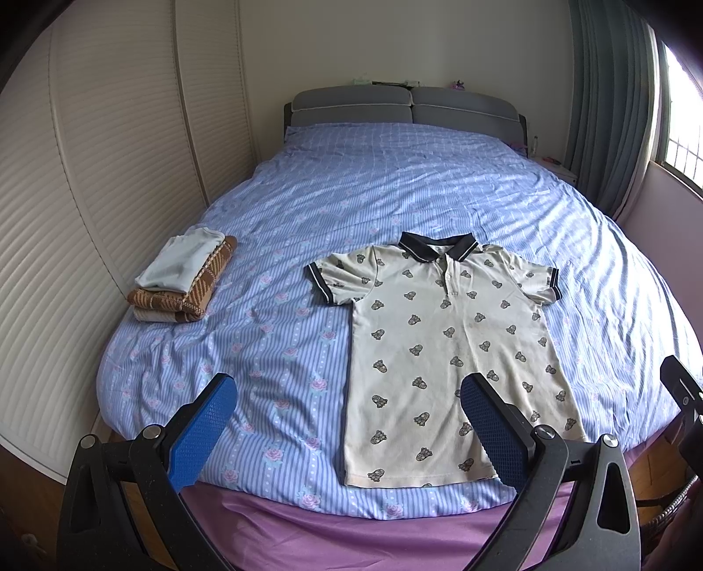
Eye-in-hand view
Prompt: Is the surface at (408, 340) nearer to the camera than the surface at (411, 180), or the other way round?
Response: It's the surface at (408, 340).

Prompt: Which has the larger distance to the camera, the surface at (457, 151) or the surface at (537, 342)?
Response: The surface at (457, 151) is further.

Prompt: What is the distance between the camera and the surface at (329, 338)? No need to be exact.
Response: 43 cm.

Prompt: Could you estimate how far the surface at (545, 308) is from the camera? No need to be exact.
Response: It's 44 cm away.

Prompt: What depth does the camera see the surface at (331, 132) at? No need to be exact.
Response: It's about 152 cm away.

